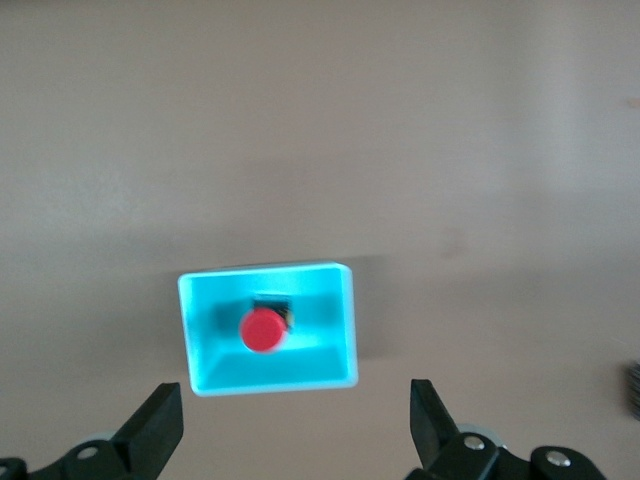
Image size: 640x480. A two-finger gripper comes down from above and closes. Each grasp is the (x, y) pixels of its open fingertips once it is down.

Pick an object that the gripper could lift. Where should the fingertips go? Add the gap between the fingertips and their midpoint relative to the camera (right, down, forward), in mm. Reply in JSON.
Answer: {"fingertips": [[237, 308], [297, 334]], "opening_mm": 60, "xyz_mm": [-50, 70, 352]}

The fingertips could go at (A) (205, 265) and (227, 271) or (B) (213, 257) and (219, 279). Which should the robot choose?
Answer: B

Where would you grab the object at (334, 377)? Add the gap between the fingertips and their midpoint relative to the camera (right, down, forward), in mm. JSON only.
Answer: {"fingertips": [[280, 348], [287, 394]], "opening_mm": 47, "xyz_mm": [-38, 122, 371]}

